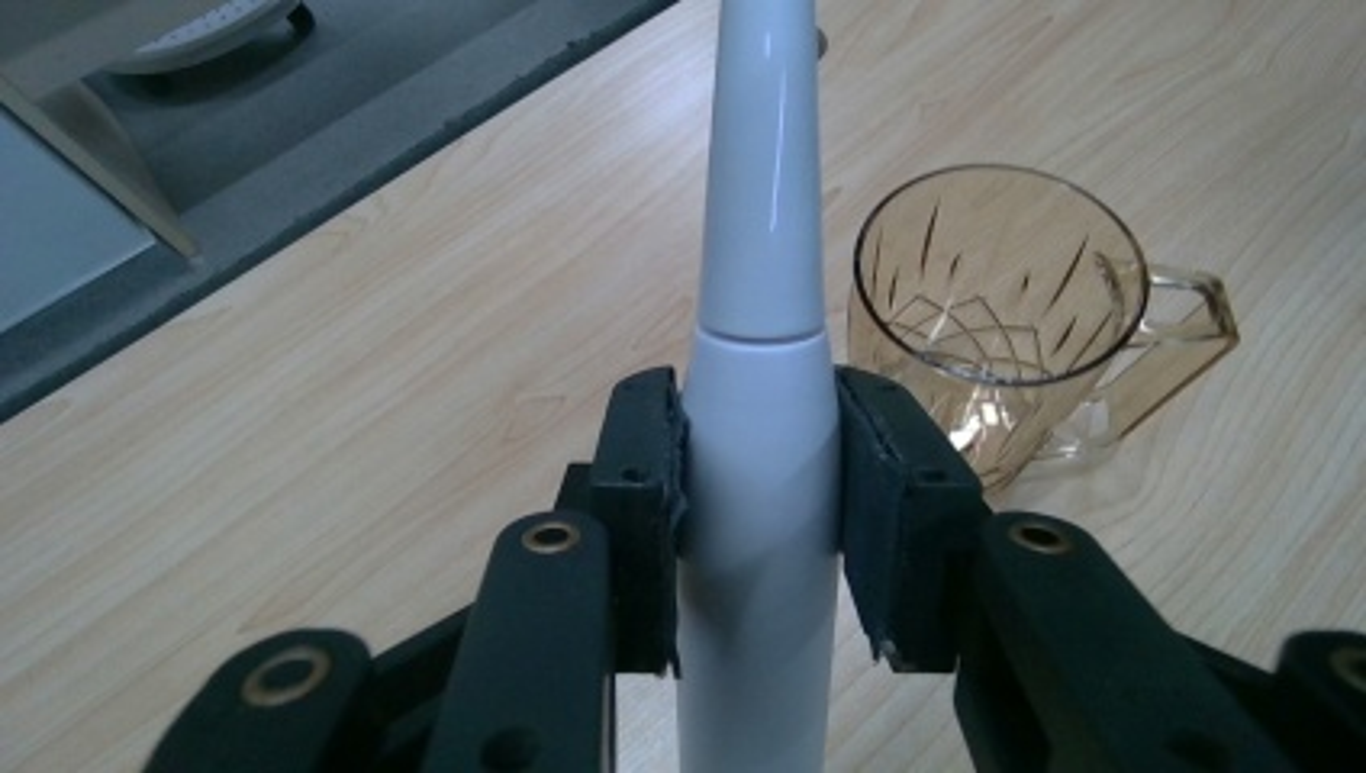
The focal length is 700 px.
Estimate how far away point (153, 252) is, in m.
1.218
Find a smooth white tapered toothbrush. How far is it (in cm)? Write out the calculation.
Location: (758, 404)
Edges: (684, 385), (836, 388)
Size in the image = sqrt((836 - 684)^2 + (388 - 385)^2) = 152 px
Real size: about 2.0 cm
Distance = focal length * real size / size in the image = 700 * 2.0 / 152 = 9.2 cm
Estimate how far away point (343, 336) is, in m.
0.342
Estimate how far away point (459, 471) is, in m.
0.297
